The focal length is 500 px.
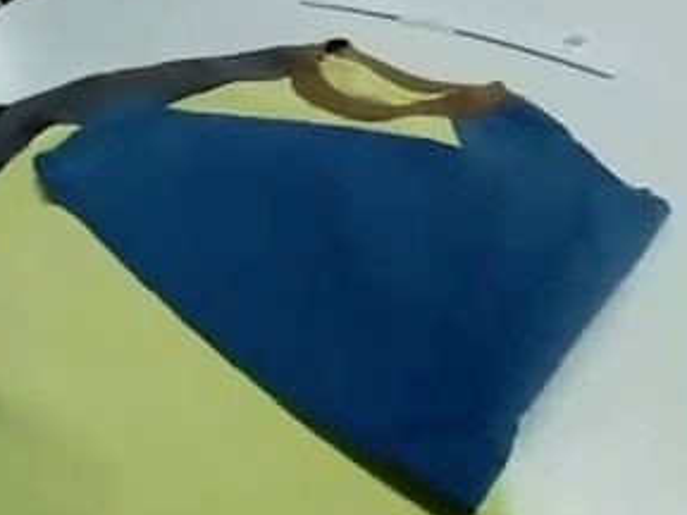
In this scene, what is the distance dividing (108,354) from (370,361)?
9.6 cm

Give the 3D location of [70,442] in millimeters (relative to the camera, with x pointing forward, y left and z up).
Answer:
(145, 97, -57)

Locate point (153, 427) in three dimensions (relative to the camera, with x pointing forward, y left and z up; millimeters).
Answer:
(143, 62, -50)

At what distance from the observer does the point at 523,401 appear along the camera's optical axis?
135 millimetres

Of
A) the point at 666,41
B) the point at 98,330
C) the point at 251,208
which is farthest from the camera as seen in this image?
the point at 666,41

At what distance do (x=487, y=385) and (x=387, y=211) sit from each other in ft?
0.258

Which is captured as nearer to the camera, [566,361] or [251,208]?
[566,361]

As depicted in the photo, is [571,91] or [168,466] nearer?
[168,466]

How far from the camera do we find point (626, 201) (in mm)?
181

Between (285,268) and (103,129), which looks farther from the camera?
(103,129)

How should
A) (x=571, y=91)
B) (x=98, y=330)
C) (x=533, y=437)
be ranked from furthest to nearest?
(x=571, y=91) → (x=98, y=330) → (x=533, y=437)

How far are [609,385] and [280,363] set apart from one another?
0.105 metres

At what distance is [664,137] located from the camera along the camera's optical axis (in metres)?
0.224

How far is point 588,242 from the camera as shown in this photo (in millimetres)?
168

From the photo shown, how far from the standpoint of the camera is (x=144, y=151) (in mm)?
245

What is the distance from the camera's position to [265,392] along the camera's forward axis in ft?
0.493

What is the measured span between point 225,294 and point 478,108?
155 millimetres

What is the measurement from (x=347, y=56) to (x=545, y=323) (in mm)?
227

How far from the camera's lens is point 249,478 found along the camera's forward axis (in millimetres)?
130

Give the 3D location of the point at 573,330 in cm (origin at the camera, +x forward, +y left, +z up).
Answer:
(14.8, -7.3, -2.3)

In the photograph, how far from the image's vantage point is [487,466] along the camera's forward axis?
12.4 cm

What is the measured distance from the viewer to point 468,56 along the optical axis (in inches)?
12.04

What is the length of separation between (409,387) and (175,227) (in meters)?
0.120
